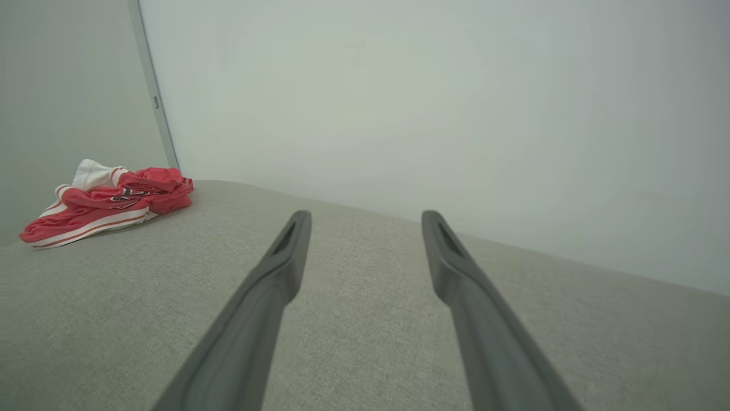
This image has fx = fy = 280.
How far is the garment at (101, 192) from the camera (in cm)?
40.8
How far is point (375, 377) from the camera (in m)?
0.214
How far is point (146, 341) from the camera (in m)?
0.240
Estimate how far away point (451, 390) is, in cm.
20.4
